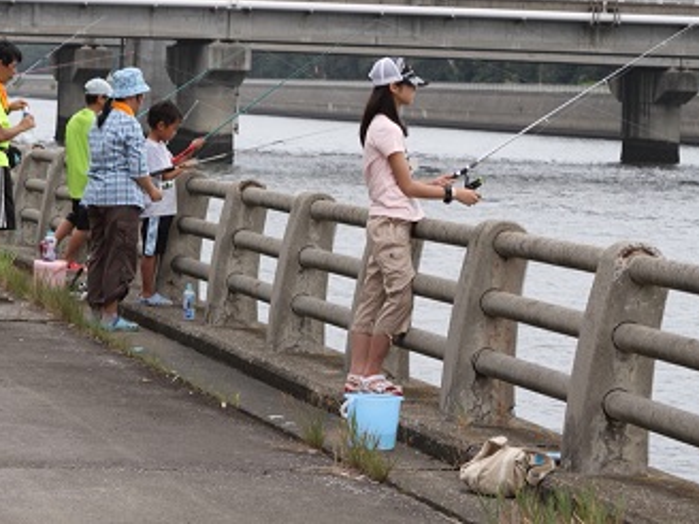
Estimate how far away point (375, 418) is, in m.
9.555
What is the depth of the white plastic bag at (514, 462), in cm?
839.1
